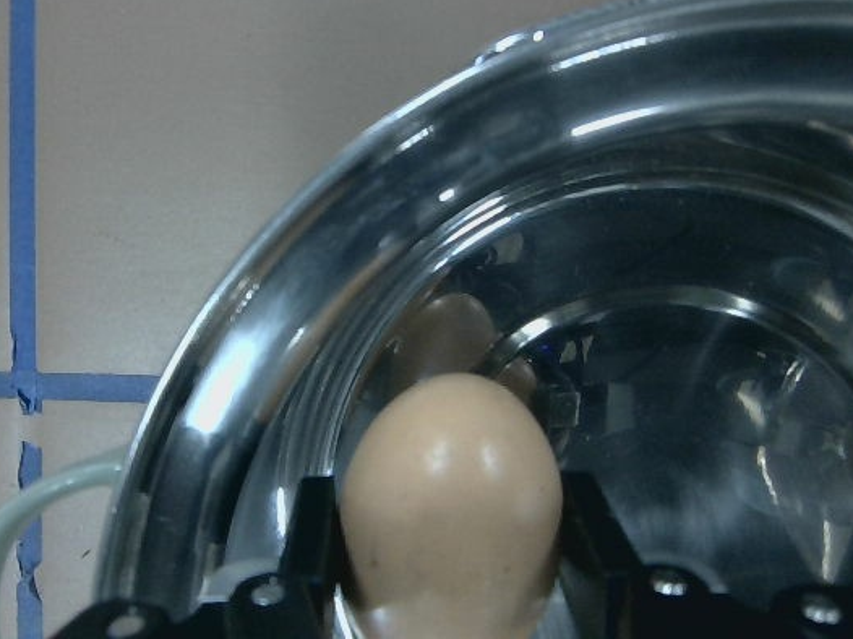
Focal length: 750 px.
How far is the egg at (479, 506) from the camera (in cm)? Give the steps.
True size ≈ 4.3 cm
Edges: (341, 506), (560, 506)
Size in pixels = 560 − 341 = 219 px
Depth = focal length × true size ÷ size in pixels = 750 × 4.3 ÷ 219 = 14.7 cm
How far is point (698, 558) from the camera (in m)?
0.24
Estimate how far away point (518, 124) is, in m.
0.17
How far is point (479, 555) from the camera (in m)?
0.14
